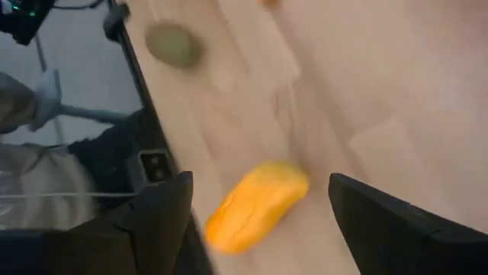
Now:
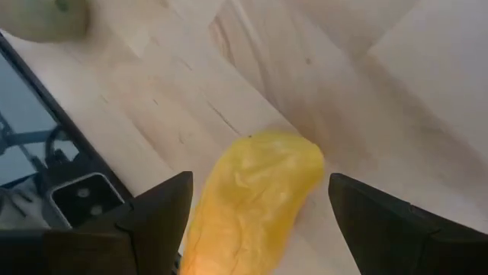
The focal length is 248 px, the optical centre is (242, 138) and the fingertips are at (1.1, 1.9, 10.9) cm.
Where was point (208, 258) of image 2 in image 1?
[232, 215]
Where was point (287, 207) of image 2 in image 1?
[283, 202]
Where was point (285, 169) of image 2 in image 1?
[288, 183]
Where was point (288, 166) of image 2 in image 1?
[291, 181]
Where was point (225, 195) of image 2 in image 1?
[253, 185]
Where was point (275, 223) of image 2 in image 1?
[275, 208]
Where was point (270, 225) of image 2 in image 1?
[272, 208]
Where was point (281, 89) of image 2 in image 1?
[299, 143]
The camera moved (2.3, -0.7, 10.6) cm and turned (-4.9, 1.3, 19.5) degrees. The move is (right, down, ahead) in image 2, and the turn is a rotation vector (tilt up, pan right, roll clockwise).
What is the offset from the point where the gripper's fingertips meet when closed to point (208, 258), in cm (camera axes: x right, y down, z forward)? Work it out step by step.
Same point in image 1: (232, 215)
Lens distortion: small
Without the rotation = (232, 215) rotated by (4.9, -1.3, -19.5) degrees = (249, 193)
Disparity in y = 193 - 258 = -65 px
Pixels from centre = 193 - 138 = 55 px
Depth = (focal length × move down - pixels from centre × move ahead) / disparity = (248 × (-0.7) - 55 × 10.6) / (-65) = (-173.6 - 583) / (-65) = -756.6 / (-65) = 11.6 cm
Right of the camera = (x - centre x) × depth / focal length = (208 - 242) × 11.6 / 248 = -1.6 cm
Down from the camera = (y - centre y) × depth / focal length = (258 - 138) × 11.6 / 248 = 5.6 cm
From the fingertips = (right, down, depth) - fingertips = (-1.6, 5.6, 11.6) - (1.1, 1.9, 10.9) = (-2.7, 3.7, 0.7) cm
Would the fingertips close on that exact spot? no
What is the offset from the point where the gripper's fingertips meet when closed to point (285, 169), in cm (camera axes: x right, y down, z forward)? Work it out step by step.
Same point in image 1: (288, 183)
Lens distortion: small, but the parallax is too slight for a reliable depth
Estimated depth ≈ 11.2 cm
Right of the camera = (x - centre x) × depth / focal length = (285 - 242) × 11.2 / 248 = 1.9 cm
Down from the camera = (y - centre y) × depth / focal length = (169 - 138) × 11.2 / 248 = 1.4 cm
From the fingertips = (right, down, depth) - fingertips = (1.9, 1.4, 11.2) - (1.1, 1.9, 10.9) = (0.8, -0.5, 0.3) cm
Would the fingertips close on that exact spot? yes
